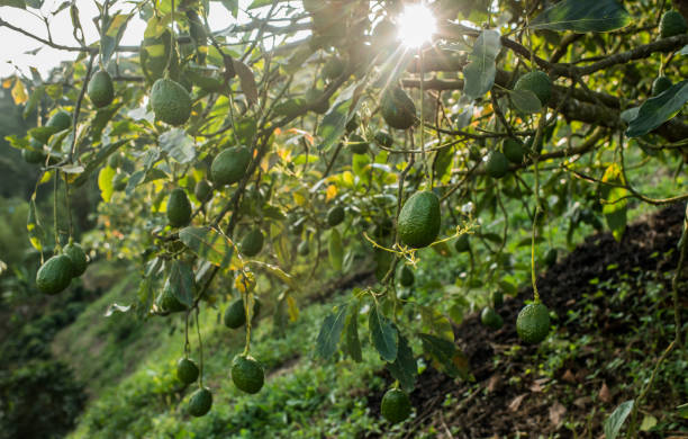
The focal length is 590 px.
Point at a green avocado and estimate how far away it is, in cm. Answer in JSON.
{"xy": [419, 220], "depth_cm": 103.4}
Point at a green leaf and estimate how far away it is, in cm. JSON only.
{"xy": [481, 64], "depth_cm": 97.5}
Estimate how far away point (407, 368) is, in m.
1.426
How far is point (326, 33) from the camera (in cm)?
149.4
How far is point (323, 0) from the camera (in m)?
1.445
